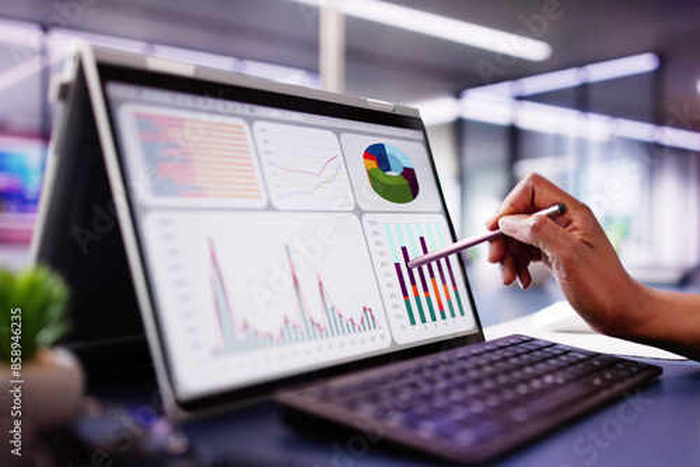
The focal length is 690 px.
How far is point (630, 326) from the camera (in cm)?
56.2
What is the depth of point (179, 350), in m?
0.381
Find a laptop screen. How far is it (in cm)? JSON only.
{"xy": [280, 231], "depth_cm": 45.5}
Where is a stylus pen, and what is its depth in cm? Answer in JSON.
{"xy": [475, 239], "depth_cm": 56.0}
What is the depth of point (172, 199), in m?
0.412
